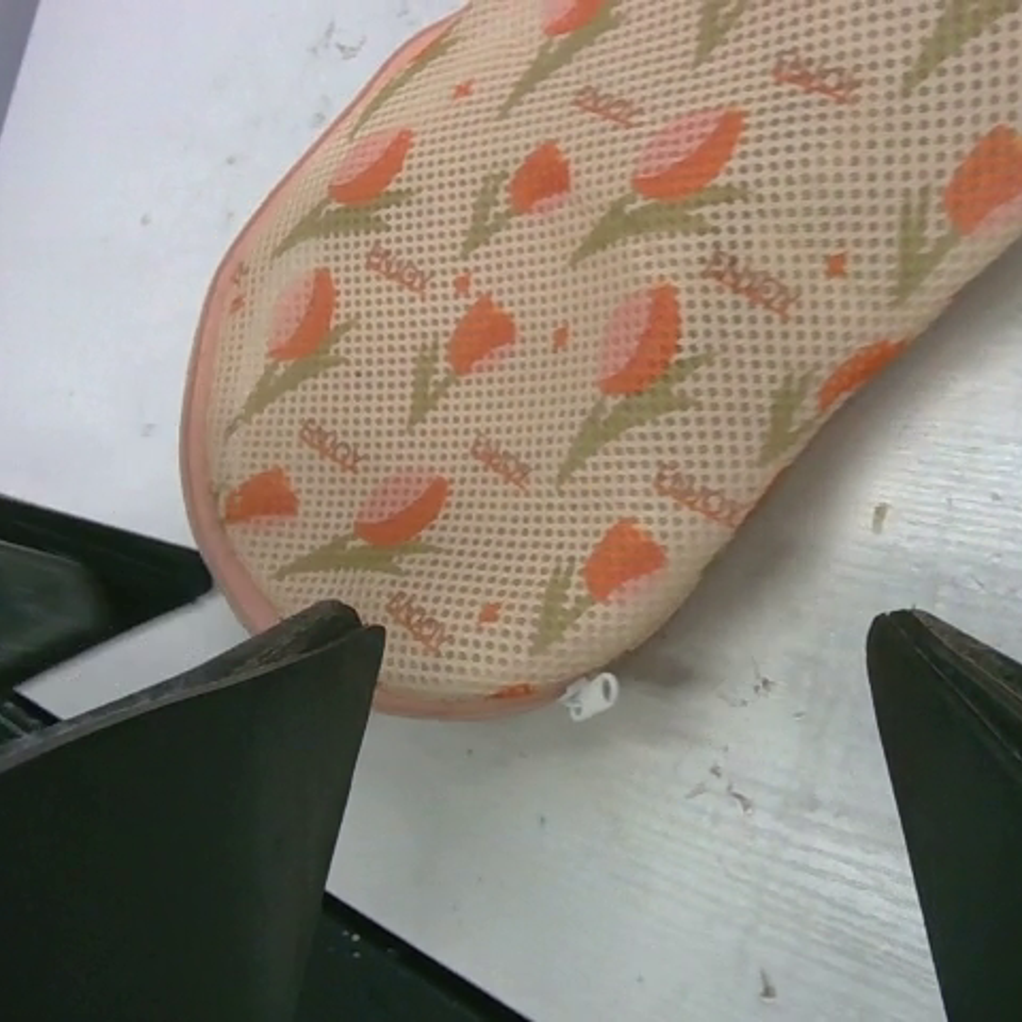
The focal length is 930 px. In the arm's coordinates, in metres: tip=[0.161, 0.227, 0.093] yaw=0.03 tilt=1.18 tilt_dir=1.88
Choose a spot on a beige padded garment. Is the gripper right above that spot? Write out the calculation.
Beige padded garment: at (646, 207)
Going straight down, the gripper lands at: (836, 655)
Offset right in the image ~ -0.021 m
Offset up in the image ~ 0.101 m
Image right, in the arm's axes = (cos(yaw), sin(yaw)) = (cos(0.03), sin(0.03)) = (1.000, 0.030)
Image up, in the arm's axes = (-sin(yaw), cos(yaw)) = (-0.030, 1.000)
Move = offset right * image right + offset up * image up = -0.021 * (1.000, 0.030) + 0.101 * (-0.030, 1.000) = (-0.024, 0.100) m
Goal = tip + move = (0.161, 0.227) + (-0.024, 0.100) = (0.137, 0.327) m
Distance to move = sqrt((-0.024)**2 + 0.100**2) = 0.103 m
Lined up (within 0.02 m)? 0.103 >= 0.02, so no
